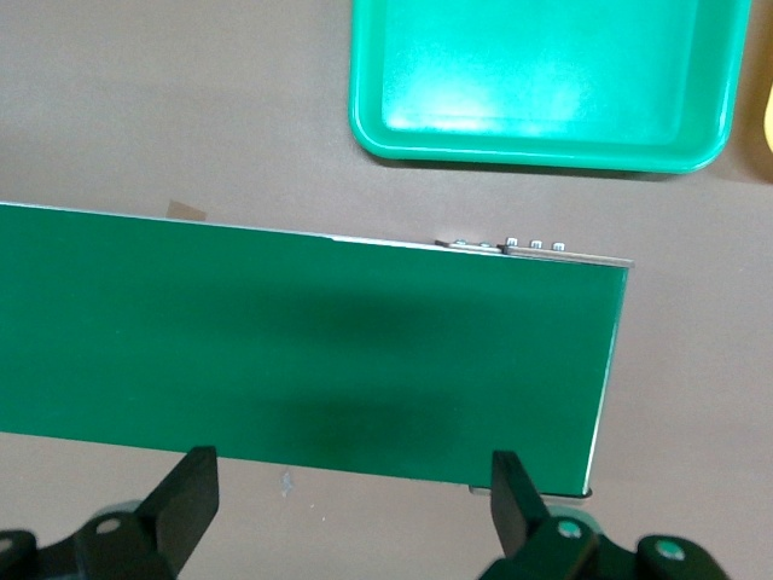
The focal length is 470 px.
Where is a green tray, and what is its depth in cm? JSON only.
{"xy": [544, 85], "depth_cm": 32.8}
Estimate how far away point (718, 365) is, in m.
0.35
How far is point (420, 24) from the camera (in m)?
0.32
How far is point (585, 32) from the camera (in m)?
0.32
